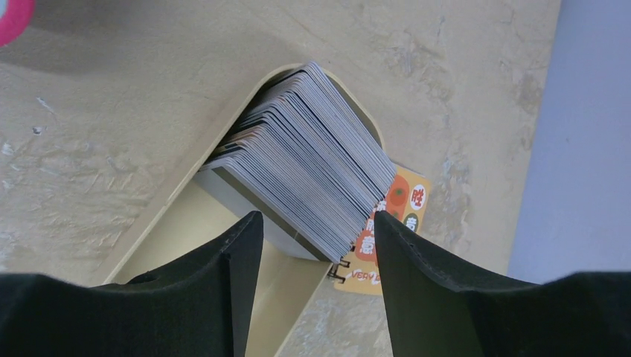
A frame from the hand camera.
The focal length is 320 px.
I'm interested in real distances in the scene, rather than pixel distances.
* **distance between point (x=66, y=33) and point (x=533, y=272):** 0.48 meters
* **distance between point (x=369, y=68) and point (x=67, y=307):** 0.24 meters
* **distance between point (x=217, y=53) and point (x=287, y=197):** 0.10 meters
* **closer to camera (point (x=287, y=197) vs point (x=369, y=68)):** Point (x=287, y=197)
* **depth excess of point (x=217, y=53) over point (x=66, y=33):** 0.04 meters
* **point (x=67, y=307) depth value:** 0.04 meters
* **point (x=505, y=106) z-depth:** 0.35 meters
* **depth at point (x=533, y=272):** 0.39 meters
